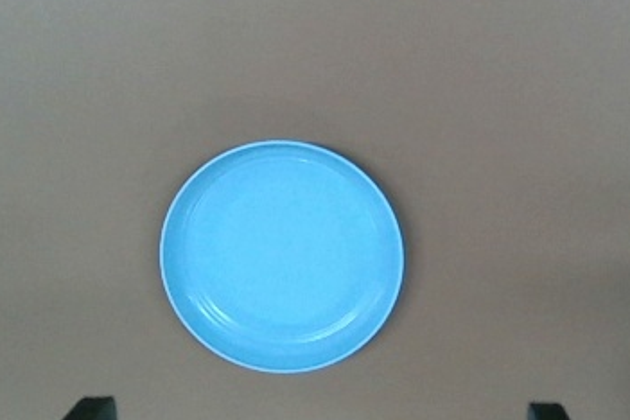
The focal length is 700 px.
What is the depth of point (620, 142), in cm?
56.7
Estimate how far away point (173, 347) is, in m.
0.604
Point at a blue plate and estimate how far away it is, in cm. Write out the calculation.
Position in the image: (280, 252)
Opposite edges: (198, 173), (367, 342)
Span in pixels = √((367 - 198)² + (342 - 173)²) = 239 px
Actual span ≈ 19.6 cm
Depth = focal length · actual span / span in pixels = 700 · 19.6 / 239 = 57.4 cm
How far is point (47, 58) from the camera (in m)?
0.562
